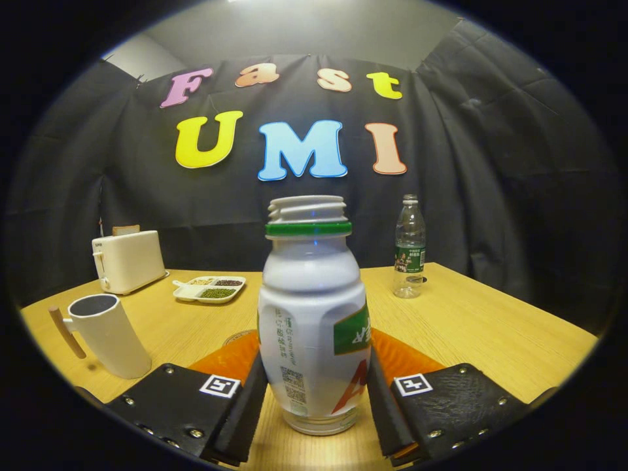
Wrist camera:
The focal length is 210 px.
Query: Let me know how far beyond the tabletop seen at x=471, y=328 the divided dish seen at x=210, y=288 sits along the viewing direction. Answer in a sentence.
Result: The offset in depth of the divided dish seen at x=210, y=288 relative to the tabletop seen at x=471, y=328 is 0.183m.
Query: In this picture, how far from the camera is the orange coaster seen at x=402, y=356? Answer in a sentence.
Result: The estimated depth of the orange coaster seen at x=402, y=356 from the camera is 0.090m.
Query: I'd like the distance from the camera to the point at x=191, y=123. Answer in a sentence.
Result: Seen from the camera, the point at x=191, y=123 lies at a depth of 0.667m.
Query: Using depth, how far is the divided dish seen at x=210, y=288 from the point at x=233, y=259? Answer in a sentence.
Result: Taking depth into account, the divided dish seen at x=210, y=288 and the point at x=233, y=259 are 0.310m apart.
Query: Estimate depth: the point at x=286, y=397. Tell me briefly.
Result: The depth of the point at x=286, y=397 is 0.087m.
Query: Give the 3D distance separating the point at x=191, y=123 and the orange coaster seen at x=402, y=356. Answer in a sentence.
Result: From the point at x=191, y=123 to the orange coaster seen at x=402, y=356 it is 1.009m.
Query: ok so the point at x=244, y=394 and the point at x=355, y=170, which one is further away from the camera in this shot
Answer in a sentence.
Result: Between the point at x=355, y=170 and the point at x=244, y=394, the one that lies farther from the camera is the point at x=355, y=170.
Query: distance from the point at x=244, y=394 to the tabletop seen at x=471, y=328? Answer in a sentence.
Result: The segment joining the point at x=244, y=394 and the tabletop seen at x=471, y=328 has a length of 0.344m.
